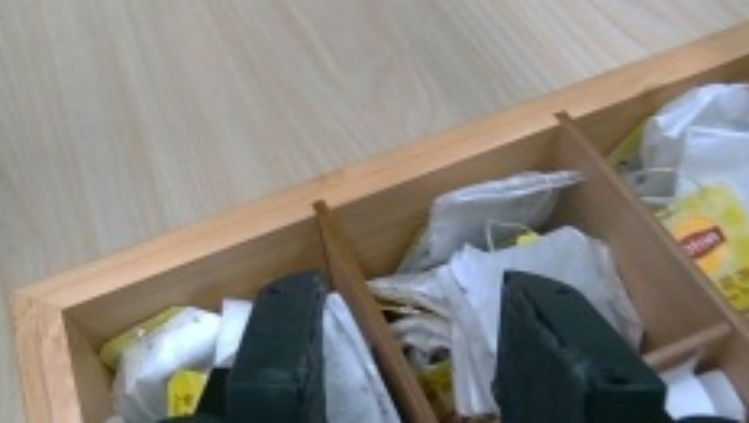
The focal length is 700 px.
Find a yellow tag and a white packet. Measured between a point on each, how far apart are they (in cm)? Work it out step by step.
Yellow tag: pixel (705, 221), depth ≈ 17.6 cm
White packet: pixel (511, 201), depth ≈ 17.9 cm
Offset across the image ≈ 4.9 cm
Depth offset = 17.9 - 17.6 = 0.3 cm
Straight-line distance = √(offset across the image² + depth offset²) = √(4.9² + 0.3²) = 4.9 cm
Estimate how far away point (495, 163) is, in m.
0.186
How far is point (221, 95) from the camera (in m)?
0.317
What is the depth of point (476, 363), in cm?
15.2
